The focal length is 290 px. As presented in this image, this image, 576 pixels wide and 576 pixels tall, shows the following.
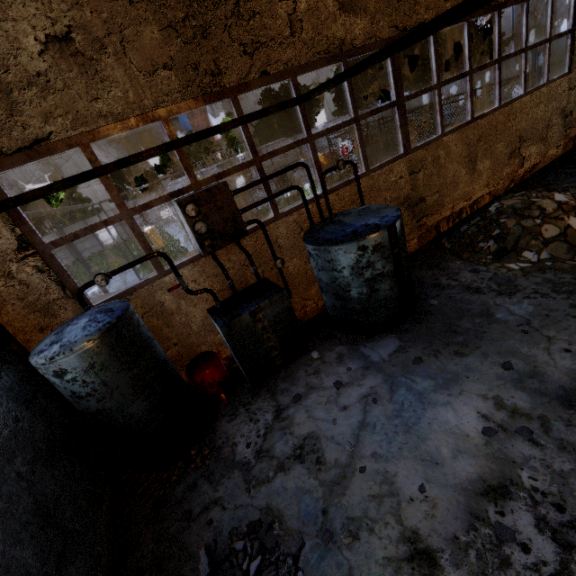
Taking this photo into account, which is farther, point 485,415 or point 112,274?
point 112,274

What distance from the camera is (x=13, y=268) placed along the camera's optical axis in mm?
4340

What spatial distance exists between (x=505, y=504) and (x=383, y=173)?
6.59 meters

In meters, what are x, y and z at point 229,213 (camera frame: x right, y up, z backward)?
(-1.07, 1.35, -5.22)

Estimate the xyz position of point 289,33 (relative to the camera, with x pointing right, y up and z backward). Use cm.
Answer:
(2, 467, -529)

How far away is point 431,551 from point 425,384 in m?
2.14

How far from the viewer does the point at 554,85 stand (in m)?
9.57

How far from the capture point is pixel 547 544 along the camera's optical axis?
8.99ft

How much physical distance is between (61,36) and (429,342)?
7372 mm

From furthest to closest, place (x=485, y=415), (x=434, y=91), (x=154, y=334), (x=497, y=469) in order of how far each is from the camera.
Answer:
1. (x=434, y=91)
2. (x=154, y=334)
3. (x=485, y=415)
4. (x=497, y=469)

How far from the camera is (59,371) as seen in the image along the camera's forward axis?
378 cm

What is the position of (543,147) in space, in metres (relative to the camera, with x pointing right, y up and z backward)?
(9.05, 4.99, -10.21)

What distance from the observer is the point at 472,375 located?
14.7ft

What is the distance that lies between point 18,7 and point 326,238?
17.3ft

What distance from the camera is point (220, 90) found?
5.05 m

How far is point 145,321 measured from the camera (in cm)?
543

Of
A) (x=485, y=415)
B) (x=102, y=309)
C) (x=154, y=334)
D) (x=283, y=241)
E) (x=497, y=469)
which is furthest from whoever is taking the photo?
(x=283, y=241)

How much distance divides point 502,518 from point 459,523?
424 millimetres

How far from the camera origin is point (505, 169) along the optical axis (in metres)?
9.51

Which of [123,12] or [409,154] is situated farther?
[409,154]

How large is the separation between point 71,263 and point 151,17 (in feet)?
112

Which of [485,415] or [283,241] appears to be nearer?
[485,415]

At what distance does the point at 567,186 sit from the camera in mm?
8578
